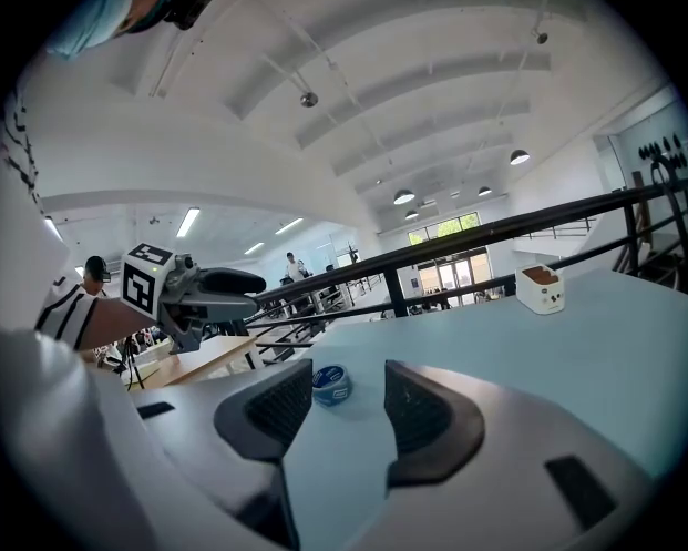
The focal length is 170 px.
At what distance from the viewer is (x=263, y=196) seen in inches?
84.74

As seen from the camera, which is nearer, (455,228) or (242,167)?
(242,167)

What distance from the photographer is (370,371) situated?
38.5 centimetres

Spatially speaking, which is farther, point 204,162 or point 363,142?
point 363,142

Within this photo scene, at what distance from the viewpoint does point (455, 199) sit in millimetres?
5275

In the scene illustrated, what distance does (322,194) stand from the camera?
3.522 metres

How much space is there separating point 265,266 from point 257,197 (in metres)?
4.078

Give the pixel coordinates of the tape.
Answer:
(331,384)

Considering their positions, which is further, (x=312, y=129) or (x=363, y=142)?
(x=363, y=142)

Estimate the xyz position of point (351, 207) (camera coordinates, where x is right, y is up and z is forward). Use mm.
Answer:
(232, 2003, 4743)

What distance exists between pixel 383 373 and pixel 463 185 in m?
7.168

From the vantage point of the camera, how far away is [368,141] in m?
3.399

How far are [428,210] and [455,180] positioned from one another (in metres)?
1.495

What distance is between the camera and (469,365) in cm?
28.1

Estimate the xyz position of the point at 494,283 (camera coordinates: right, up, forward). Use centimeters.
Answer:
(62.1, -3.3, 55.5)

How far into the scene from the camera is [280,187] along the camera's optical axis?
2.466m

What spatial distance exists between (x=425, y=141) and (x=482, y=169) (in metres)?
2.758

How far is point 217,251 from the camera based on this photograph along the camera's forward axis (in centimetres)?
461.8
